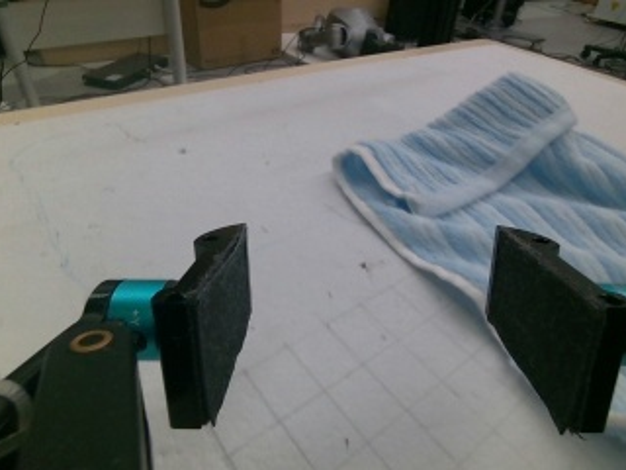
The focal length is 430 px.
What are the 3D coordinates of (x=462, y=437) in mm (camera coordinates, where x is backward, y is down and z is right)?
(-146, 71, 52)

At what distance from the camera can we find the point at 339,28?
2.21 meters

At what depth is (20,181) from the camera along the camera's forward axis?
251 mm

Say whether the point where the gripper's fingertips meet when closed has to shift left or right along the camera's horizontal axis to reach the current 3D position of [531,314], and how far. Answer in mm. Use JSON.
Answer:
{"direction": "right", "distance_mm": 31}

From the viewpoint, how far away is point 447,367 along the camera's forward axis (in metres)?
0.17

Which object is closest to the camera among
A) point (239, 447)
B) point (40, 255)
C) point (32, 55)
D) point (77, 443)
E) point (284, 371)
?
point (77, 443)

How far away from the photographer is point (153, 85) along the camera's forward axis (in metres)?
2.05

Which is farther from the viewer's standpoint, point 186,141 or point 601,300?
point 186,141

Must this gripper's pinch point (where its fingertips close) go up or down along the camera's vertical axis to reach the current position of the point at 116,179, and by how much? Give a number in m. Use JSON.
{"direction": "up", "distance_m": 0.041}

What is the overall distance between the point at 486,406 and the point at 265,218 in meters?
0.14

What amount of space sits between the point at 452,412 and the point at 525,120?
0.21 m

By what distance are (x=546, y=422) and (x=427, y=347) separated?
0.05 meters

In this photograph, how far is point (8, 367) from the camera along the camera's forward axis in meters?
0.16

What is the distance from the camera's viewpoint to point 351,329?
18.0 centimetres

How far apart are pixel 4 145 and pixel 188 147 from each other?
0.378 feet

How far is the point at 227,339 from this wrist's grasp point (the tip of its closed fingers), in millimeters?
43

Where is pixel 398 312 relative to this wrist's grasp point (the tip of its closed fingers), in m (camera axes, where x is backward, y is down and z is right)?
(-0.076, 0.027, 0.024)

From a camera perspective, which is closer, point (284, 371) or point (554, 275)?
point (554, 275)

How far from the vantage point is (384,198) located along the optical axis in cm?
25.6

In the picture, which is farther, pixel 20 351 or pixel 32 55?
pixel 32 55

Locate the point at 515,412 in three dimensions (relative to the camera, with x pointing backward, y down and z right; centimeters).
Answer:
(-15.4, 6.6, 7.5)

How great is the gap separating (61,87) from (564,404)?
239.4 cm

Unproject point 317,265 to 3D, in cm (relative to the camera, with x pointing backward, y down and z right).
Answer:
(-21.0, 1.5, 0.3)

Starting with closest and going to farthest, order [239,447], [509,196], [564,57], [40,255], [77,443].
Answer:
[77,443] < [239,447] < [40,255] < [509,196] < [564,57]

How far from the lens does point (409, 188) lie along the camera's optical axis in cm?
25.4

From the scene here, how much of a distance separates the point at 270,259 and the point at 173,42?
1873 millimetres

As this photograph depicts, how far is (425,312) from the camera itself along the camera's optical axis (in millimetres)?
190
